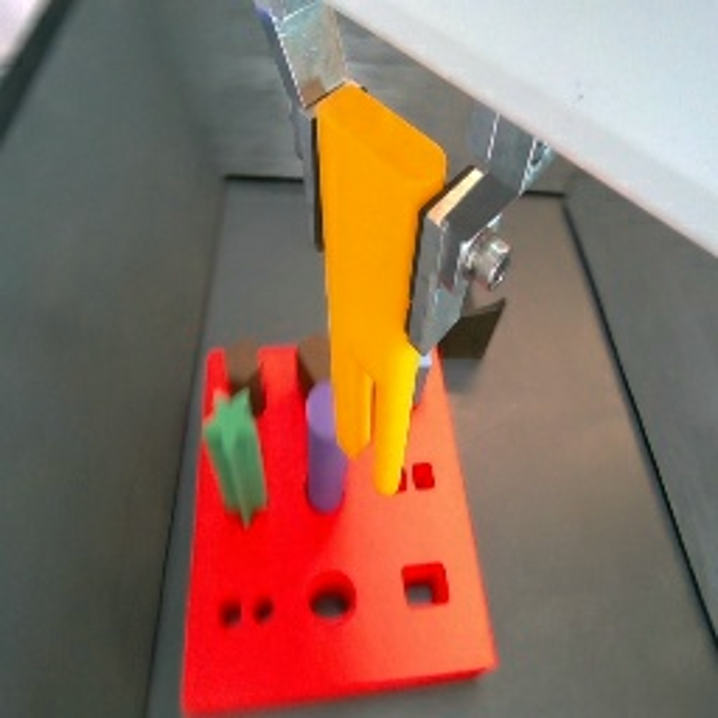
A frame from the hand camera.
Distance (the board at (380, 652), the spot at (385, 506)): 3.4 inches.
depth to the spot at (29, 208): 14.4 inches.
camera distance the board at (380, 652) minus the spot at (436, 178): 8.6 inches.
closest to lens, the spot at (458, 228) or the spot at (105, 388): The spot at (458, 228).
camera depth of the spot at (368, 551): 14.0 inches.
range to the spot at (385, 506): 14.7 inches.
